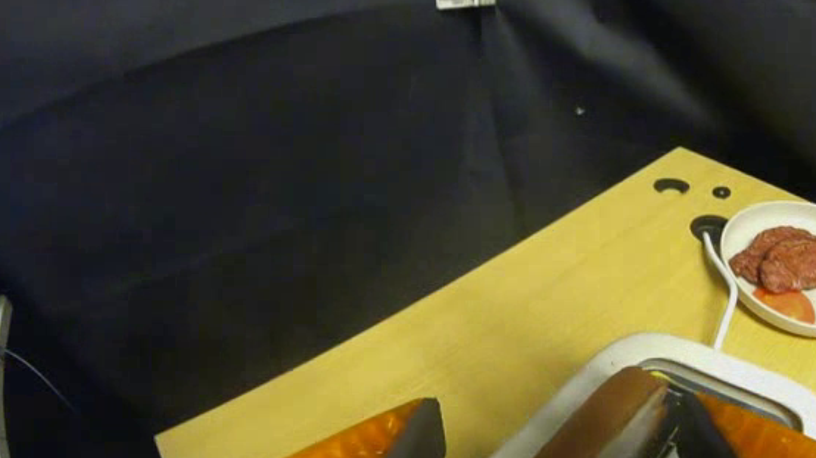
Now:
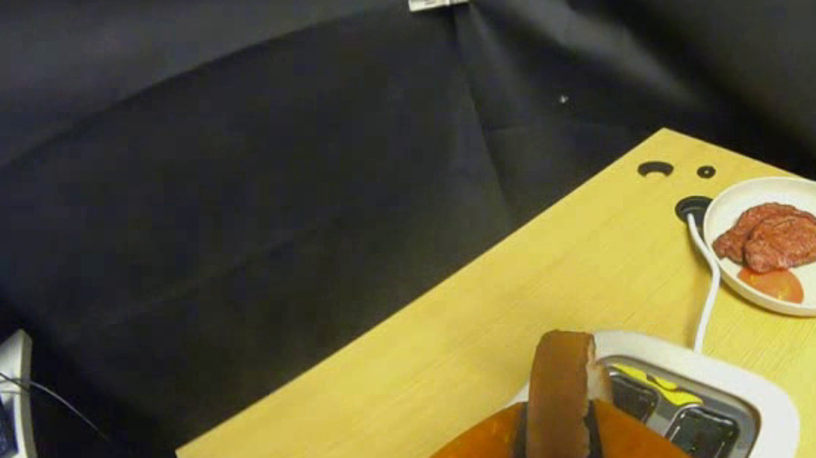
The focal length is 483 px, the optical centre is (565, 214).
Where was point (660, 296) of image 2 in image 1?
[675, 311]
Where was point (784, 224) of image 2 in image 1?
[799, 247]
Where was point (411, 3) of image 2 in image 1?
[439, 1]
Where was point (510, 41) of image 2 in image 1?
[533, 48]
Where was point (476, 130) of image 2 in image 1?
[490, 134]
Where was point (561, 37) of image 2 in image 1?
[586, 48]
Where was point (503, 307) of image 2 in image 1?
[514, 311]
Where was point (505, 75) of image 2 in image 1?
[525, 82]
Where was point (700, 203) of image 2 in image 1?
[715, 223]
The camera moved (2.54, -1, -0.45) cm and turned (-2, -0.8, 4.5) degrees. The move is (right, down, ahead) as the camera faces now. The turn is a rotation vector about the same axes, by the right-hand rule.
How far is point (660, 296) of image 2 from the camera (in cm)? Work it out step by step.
Same point in image 1: (675, 311)
Lens distortion: too large to triangulate
Estimated depth ≈ 44.4 cm
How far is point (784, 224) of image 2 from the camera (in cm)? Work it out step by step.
Same point in image 1: (799, 247)
Lens distortion: too large to triangulate
Estimated depth ≈ 47.4 cm
